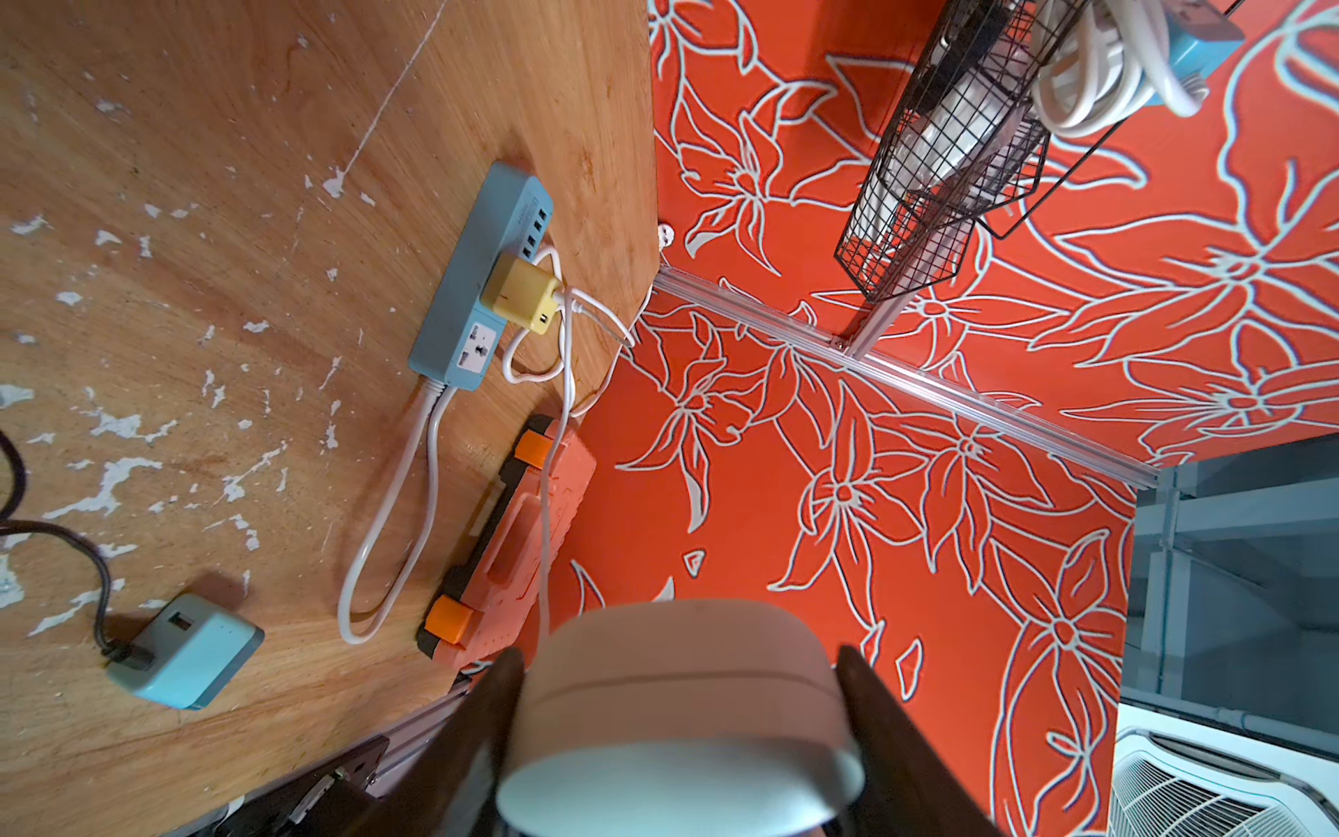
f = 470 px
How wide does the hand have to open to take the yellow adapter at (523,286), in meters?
The true width of the yellow adapter at (523,286) is 0.051 meters.
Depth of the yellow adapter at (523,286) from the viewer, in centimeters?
The distance between the lens and the yellow adapter at (523,286) is 33.3 centimeters.
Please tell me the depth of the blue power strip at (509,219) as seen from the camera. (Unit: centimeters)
The camera sees the blue power strip at (509,219) at a depth of 34.1 centimeters.
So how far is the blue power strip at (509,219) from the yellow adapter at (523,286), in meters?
The direct distance between the blue power strip at (509,219) and the yellow adapter at (523,286) works out to 0.050 meters.
